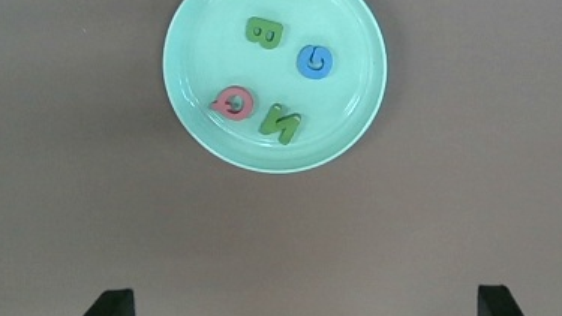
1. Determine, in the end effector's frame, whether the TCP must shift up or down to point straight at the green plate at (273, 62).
up
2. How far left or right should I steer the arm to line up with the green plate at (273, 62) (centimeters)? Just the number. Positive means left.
+5.1
